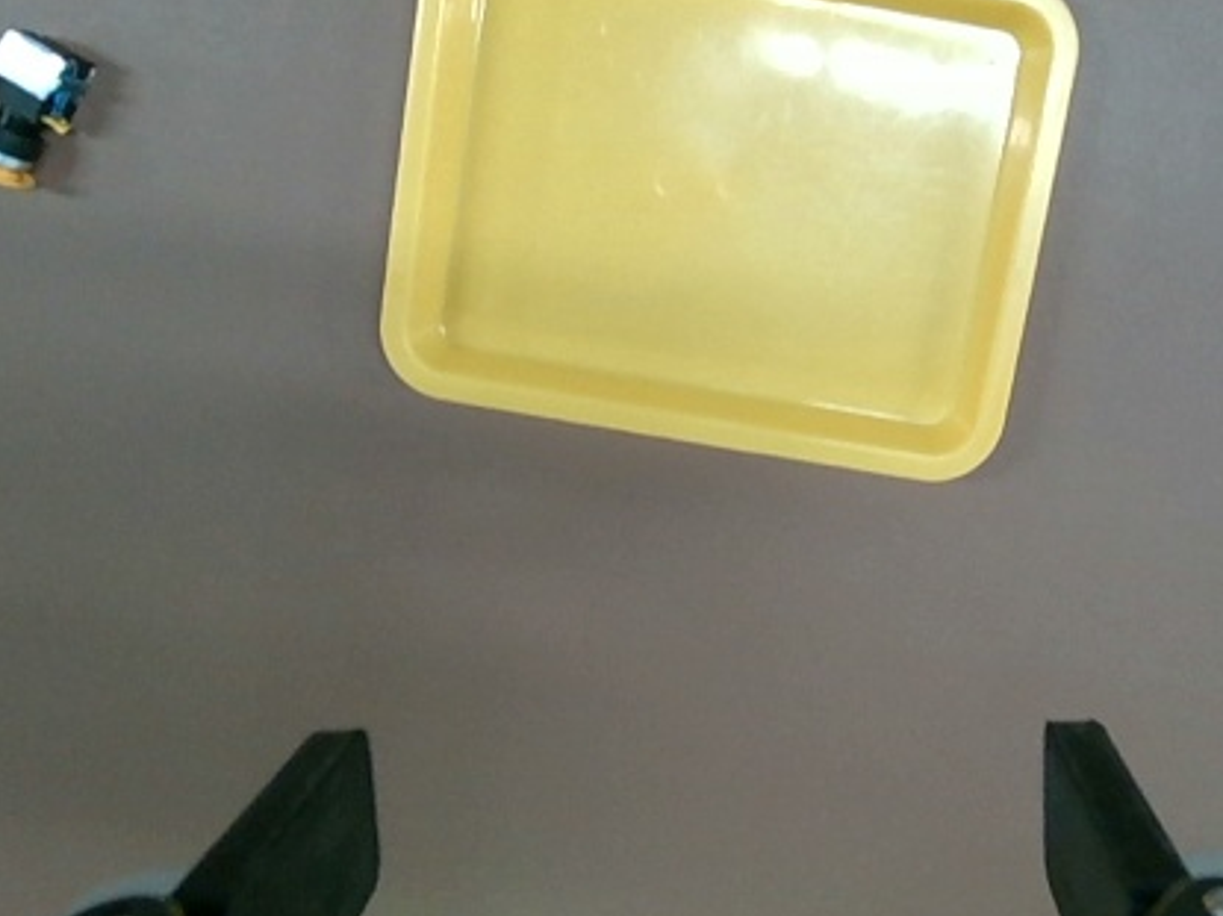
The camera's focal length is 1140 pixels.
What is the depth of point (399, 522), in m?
0.643
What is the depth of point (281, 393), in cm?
63.4
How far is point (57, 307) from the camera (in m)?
0.631
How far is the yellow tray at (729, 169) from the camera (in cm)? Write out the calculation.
Physical span ≈ 33.0 cm
Edge pixels: (404, 131), (1037, 237)
Span in the image = √((1037 − 404)² + (237 − 131)²) = 642 px
Depth = focal length × physical span / span in the image = 1140 × 33.0 / 642 = 58.6 cm
